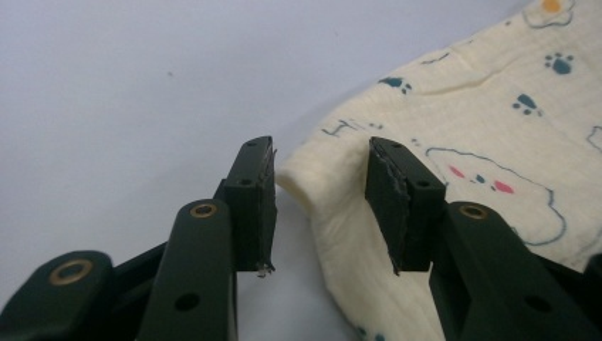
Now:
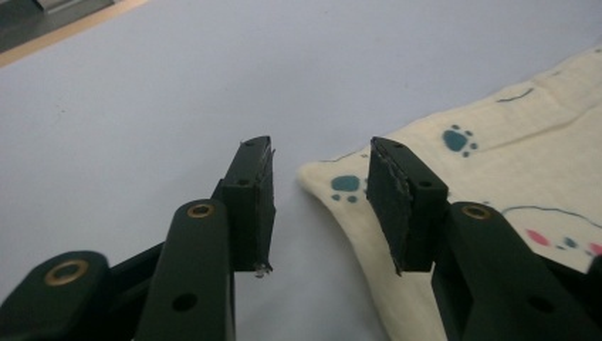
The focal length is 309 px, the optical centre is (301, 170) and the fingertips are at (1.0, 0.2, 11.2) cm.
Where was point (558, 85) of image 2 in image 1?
[469, 51]
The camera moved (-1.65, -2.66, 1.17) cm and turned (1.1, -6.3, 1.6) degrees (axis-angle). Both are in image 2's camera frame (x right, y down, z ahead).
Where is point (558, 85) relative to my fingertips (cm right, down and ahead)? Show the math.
In image 1: (469, 51)
Lens distortion: small
With the camera's turn undone = (469, 51) rotated by (-1.1, 6.3, -1.6) degrees = (511, 44)
Disparity in x = 511 - 558 = -47 px
Pixels from centre = 511 - 301 = 210 px
Depth = (focal length · move right - pixels from centre · move ahead) / disparity = (309 · (-1.65) - 210 · 1.17) / (-47) = (-509.85 - 245.7) / (-47) = -755.55 / (-47) = 16.1 cm
Right of the camera ≈ 13.6 cm
Down from the camera ≈ -4.5 cm
From the fingertips = (right, down, depth) - fingertips = (13.6, -4.5, 16.1) - (1.0, 0.2, 11.2) = (12.6, -4.7, 4.9) cm
Would the fingertips close on that exact spot? no
